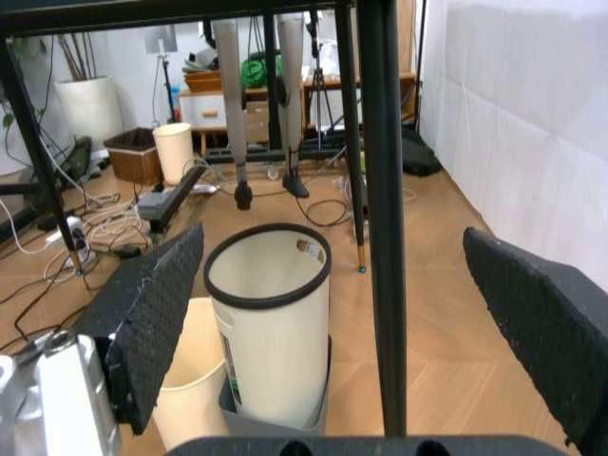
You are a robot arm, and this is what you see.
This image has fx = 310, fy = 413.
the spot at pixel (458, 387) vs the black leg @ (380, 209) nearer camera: black leg @ (380, 209)
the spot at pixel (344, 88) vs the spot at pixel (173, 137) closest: spot at pixel (344, 88)
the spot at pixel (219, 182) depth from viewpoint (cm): 212.4
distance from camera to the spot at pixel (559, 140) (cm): 92.0
